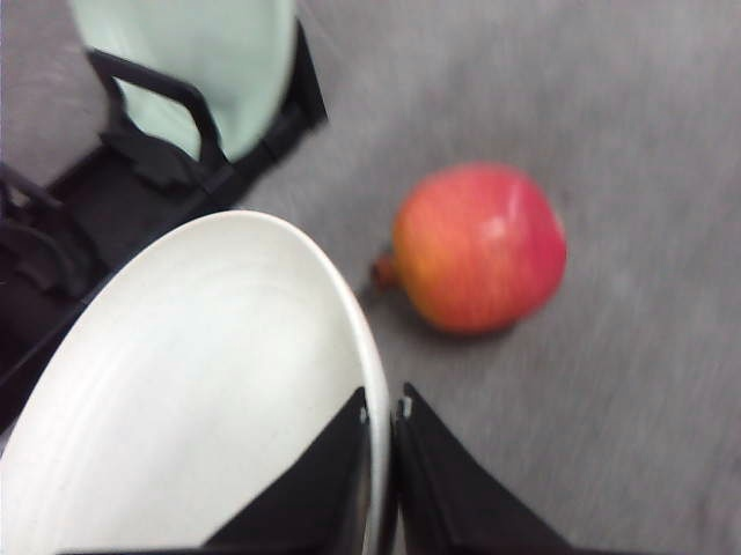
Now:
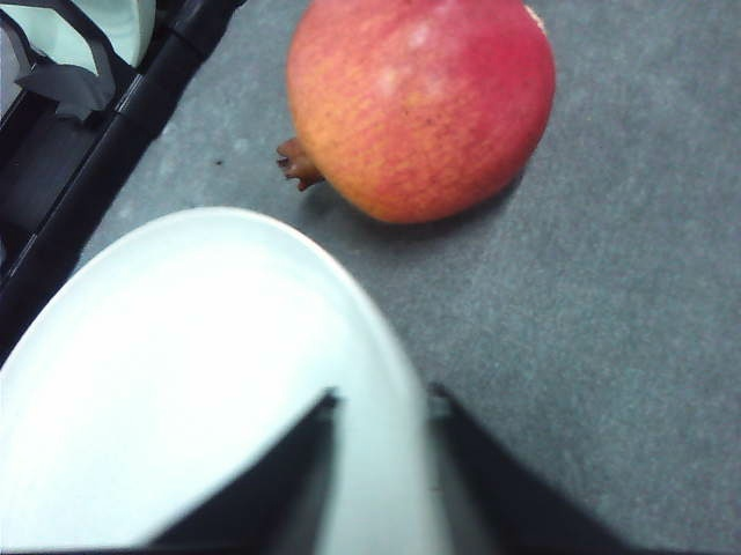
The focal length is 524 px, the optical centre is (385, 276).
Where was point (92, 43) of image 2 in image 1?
[204, 137]
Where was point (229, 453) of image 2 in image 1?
hidden
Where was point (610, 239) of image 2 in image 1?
[582, 367]
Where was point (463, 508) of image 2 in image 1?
on the gripper
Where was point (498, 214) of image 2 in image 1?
[508, 338]
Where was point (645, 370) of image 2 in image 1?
[599, 457]
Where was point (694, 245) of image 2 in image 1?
[633, 381]
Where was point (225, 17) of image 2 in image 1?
[296, 134]
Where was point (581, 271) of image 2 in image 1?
[562, 385]
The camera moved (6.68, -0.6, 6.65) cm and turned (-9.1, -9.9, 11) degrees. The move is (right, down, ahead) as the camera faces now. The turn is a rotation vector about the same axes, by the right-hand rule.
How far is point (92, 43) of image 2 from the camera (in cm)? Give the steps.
In image 1: (204, 137)
Lens distortion: small
With the camera's turn undone = (204, 137) rotated by (9.1, 9.9, -11) degrees = (263, 82)
Disparity in x = 263 - 92 = 171 px
Pixels from centre = 263 - 385 = -122 px
Depth = (focal length · move right - pixels from centre · move ahead) / disparity = (524 · 6.68 - (-122) · 6.65) / 171 = (3500.32 - (-811.3)) / 171 = 4311.62 / 171 = 25.2 cm
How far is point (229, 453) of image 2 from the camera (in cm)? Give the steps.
In image 1: hidden, so can't triangulate
Depth by eye ≈ 18.4 cm
